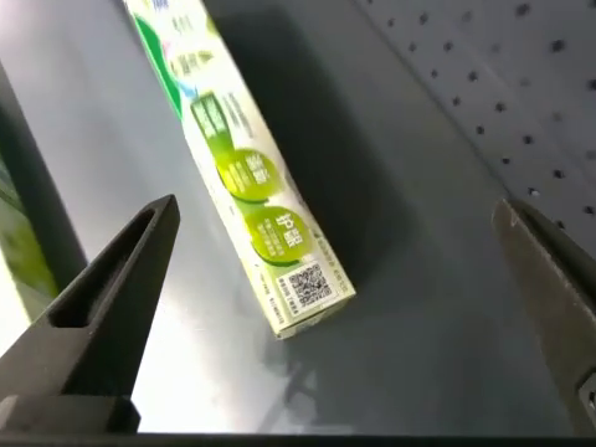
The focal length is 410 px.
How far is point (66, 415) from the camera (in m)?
0.06
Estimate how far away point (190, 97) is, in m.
0.21
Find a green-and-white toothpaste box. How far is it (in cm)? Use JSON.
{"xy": [302, 287], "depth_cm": 17.9}
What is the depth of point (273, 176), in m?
0.19
